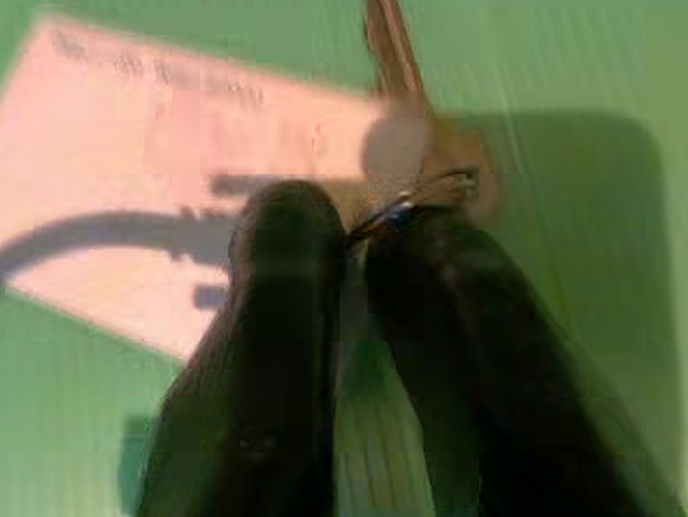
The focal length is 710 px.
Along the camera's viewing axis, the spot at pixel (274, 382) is 6.5 cm out.
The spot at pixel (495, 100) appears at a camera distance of 12.4 cm.
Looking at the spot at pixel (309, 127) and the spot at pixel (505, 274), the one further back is the spot at pixel (309, 127).
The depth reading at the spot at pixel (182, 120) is 12.4 cm.
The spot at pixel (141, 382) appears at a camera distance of 11.7 cm.
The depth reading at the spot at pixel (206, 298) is 11.4 cm.
